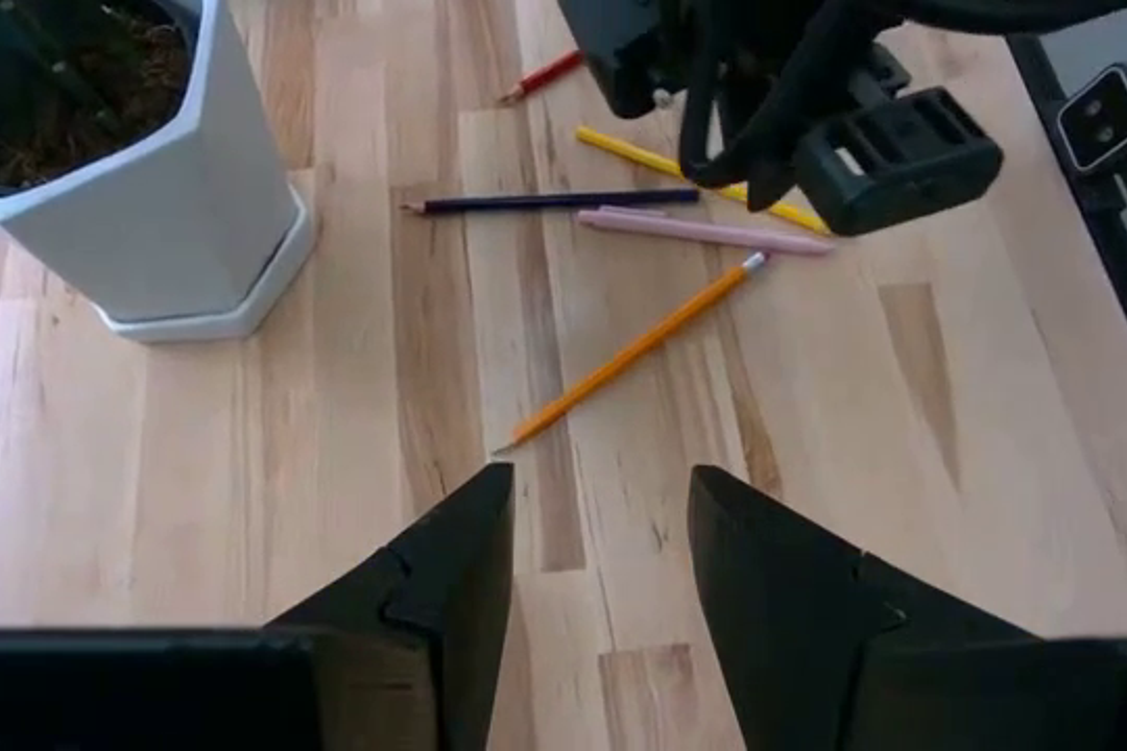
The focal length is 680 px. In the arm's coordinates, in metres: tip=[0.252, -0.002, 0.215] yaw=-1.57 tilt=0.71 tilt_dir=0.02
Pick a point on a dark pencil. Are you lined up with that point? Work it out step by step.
Dark pencil: at (562, 201)
Where the gripper would land if lowered vertically: (583, 593)
Offset right in the picture ~ -0.009 m
Offset up in the picture ~ 0.220 m
Picture right, in the arm's axes = (cos(yaw), sin(yaw)) = (cos(-1.57), sin(-1.57)) = (0.001, -1.000)
Picture up, in the arm's axes = (-sin(yaw), cos(yaw)) = (1.000, 0.001)
Move = offset right * picture right + offset up * picture up = -0.009 * (0.001, -1.000) + 0.220 * (1.000, 0.001) = (0.220, 0.009) m
Target = tip + move = (0.252, -0.002) + (0.220, 0.009) = (0.472, 0.007) m
Distance to move = sqrt(0.220**2 + 0.009**2) = 0.220 m
Lined up (within 0.02 m)? 0.220 >= 0.02, so no
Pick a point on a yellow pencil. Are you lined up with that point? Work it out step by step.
Yellow pencil: at (585, 134)
Where the gripper would land if lowered vertically: (583, 593)
Offset right in the picture ~ 0.005 m
Offset up in the picture ~ 0.267 m
Picture right, in the arm's axes = (cos(yaw), sin(yaw)) = (cos(-1.57), sin(-1.57)) = (0.001, -1.000)
Picture up, in the arm's axes = (-sin(yaw), cos(yaw)) = (1.000, 0.001)
Move = offset right * picture right + offset up * picture up = 0.005 * (0.001, -1.000) + 0.267 * (1.000, 0.001) = (0.267, -0.005) m
Target = tip + move = (0.252, -0.002) + (0.267, -0.005) = (0.519, -0.007) m
Distance to move = sqrt(0.267**2 + (-0.005)**2) = 0.267 m
Lined up (within 0.02 m)? 0.267 >= 0.02, so no
